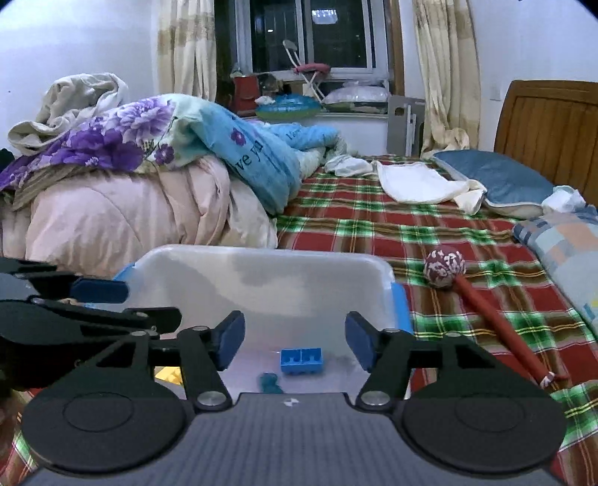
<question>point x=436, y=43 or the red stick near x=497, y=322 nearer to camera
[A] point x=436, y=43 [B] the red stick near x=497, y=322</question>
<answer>[B] the red stick near x=497, y=322</answer>
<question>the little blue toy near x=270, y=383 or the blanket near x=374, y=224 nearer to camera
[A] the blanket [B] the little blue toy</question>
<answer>[B] the little blue toy</answer>
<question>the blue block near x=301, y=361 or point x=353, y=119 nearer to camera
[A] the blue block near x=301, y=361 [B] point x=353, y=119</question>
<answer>[A] the blue block near x=301, y=361</answer>
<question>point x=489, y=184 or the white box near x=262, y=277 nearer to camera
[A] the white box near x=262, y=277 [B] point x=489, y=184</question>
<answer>[A] the white box near x=262, y=277</answer>
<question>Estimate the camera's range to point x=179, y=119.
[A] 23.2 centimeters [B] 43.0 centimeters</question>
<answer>[B] 43.0 centimeters</answer>
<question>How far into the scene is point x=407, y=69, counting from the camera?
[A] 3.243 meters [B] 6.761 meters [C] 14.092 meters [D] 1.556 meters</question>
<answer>[D] 1.556 meters</answer>
